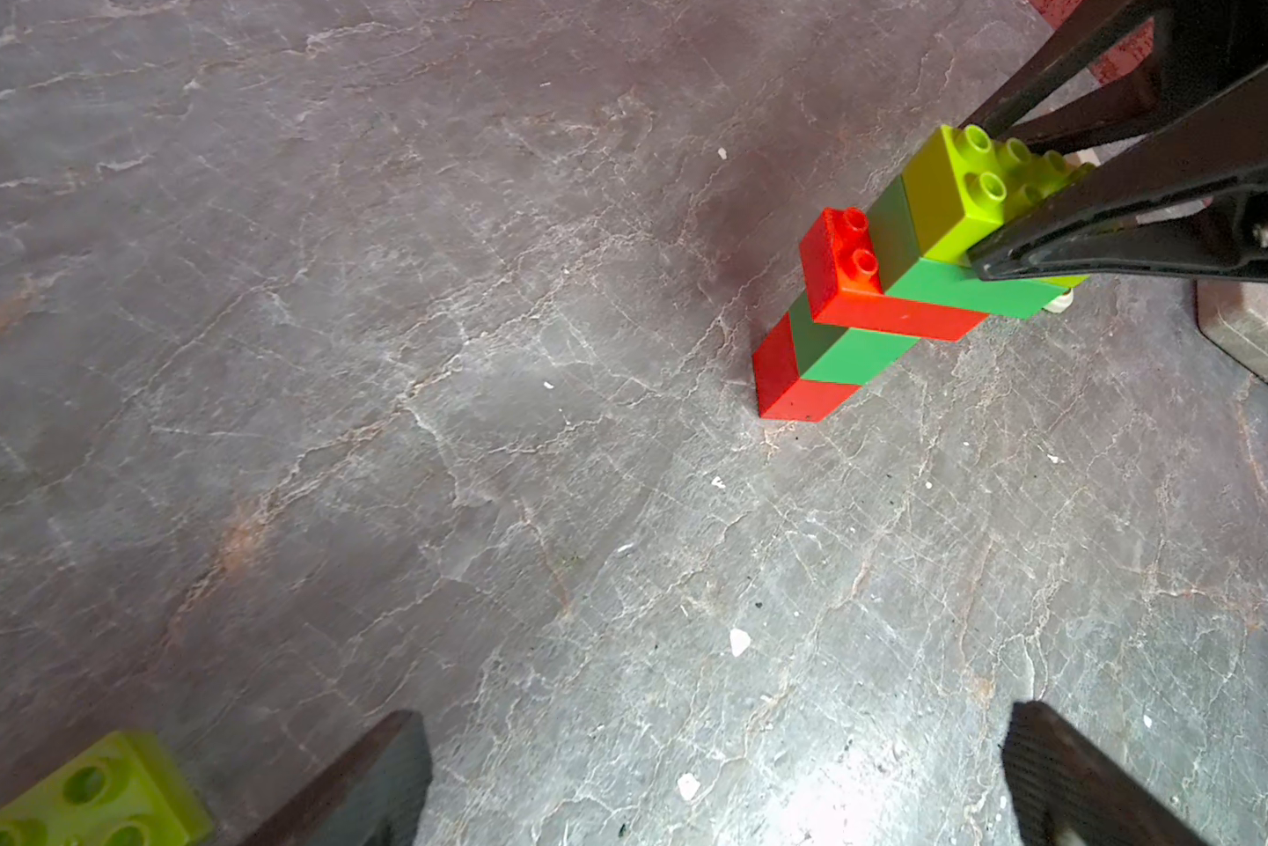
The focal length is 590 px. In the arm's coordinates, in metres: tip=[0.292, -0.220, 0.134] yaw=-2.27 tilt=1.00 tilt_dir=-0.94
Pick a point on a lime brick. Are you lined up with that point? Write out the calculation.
Lime brick: at (93, 831)
Where the gripper would land, going straight down: (586, 736)
Error right in the image ≈ -0.115 m
Error up in the image ≈ -0.018 m
Image right, in the arm's axes = (cos(yaw), sin(yaw)) = (cos(-2.27), sin(-2.27)) = (-0.644, -0.765)
Image up, in the arm's axes = (-sin(yaw), cos(yaw)) = (0.765, -0.644)
Move = error right × image right + error up × image up = -0.115 × (-0.644, -0.765) + (-0.018) × (0.765, -0.644) = (0.060, 0.100) m
New position = tip + move = (0.292, -0.220) + (0.060, 0.100) = (0.352, -0.120) m
Length of the move = √(0.060² + 0.100²) = 0.117 m
Lined up (within 0.02 m)? 0.117 ≥ 0.02, so no
